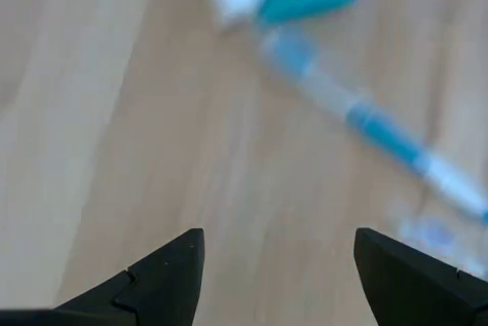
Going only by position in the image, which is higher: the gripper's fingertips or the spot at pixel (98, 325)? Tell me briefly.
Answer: The gripper's fingertips are higher in the image.
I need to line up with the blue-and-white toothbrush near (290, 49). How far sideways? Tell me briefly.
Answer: For the blue-and-white toothbrush: 0.6 inches to the right.
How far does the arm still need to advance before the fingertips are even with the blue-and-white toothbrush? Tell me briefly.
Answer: Still 4.6 inches.
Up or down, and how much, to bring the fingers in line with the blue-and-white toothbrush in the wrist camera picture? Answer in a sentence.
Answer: Shift 2.4 inches up to line up.
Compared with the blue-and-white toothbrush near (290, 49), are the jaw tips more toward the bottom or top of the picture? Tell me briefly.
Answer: The jaw tips are nearer the bottom of the picture than the blue-and-white toothbrush near (290, 49).
